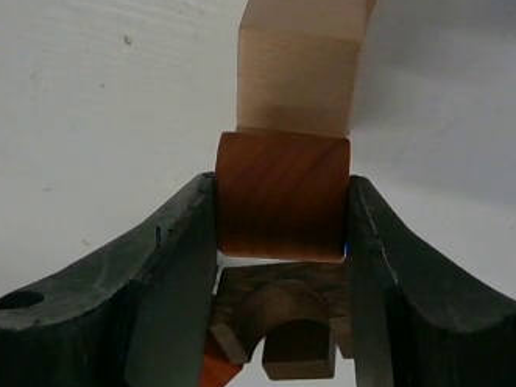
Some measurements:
**Question:** Tearing strips off a print of this image starting at its top, which of the dark brown arch or the reddish-brown block at pixel (282, 195) is torn away first?
**Answer:** The reddish-brown block.

**Question:** If the camera focused exactly on the dark brown arch, would the reddish-brown block at pixel (282, 195) be blurred because it lies behind the focus or in front of the focus?
**Answer:** In front of the focus.

**Question:** If y increases upward from the bottom of the image, is the y of the reddish-brown block at pixel (282, 195) minus the y of the dark brown arch positive or negative?
**Answer:** Positive.

